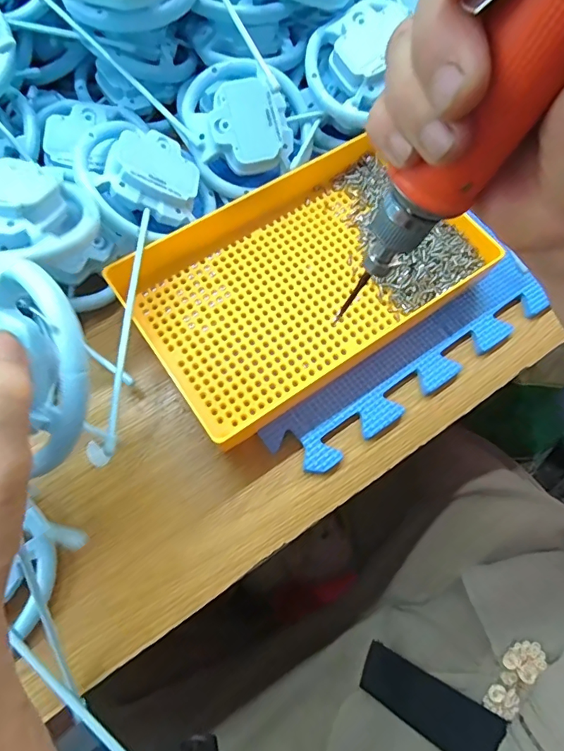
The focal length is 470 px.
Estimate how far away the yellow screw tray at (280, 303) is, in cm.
34.1
